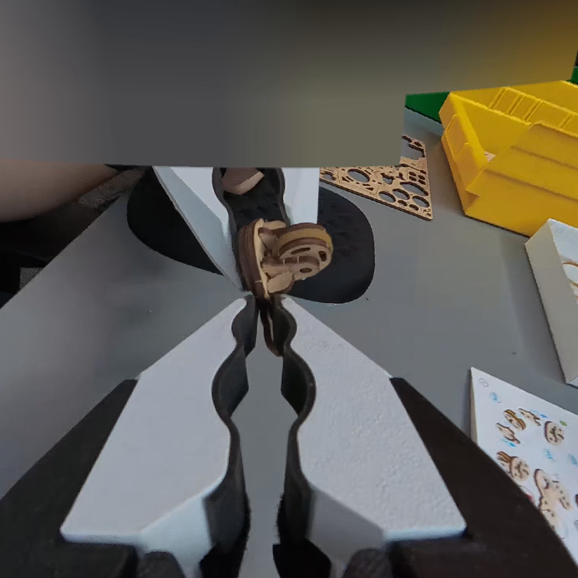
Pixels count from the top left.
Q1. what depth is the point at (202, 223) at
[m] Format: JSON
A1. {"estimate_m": 0.158}

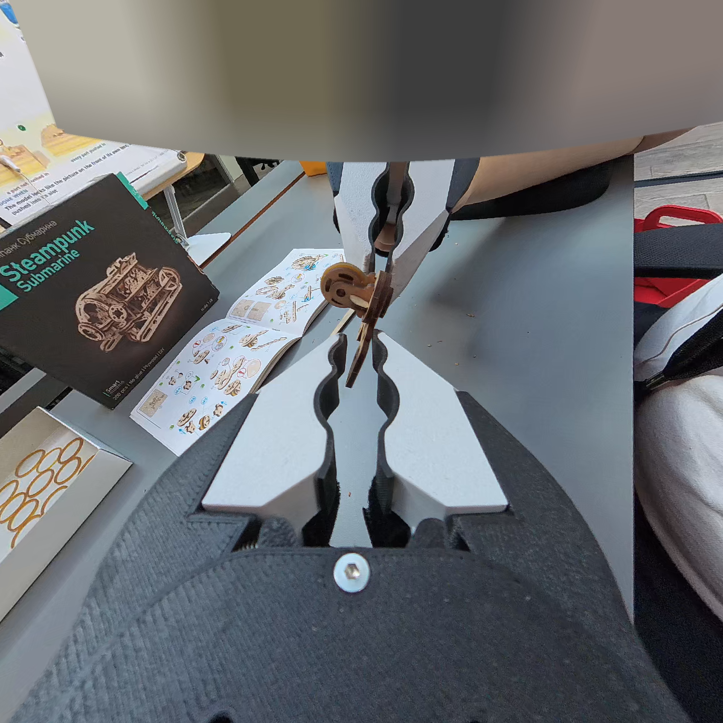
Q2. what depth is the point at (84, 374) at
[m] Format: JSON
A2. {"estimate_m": 0.320}

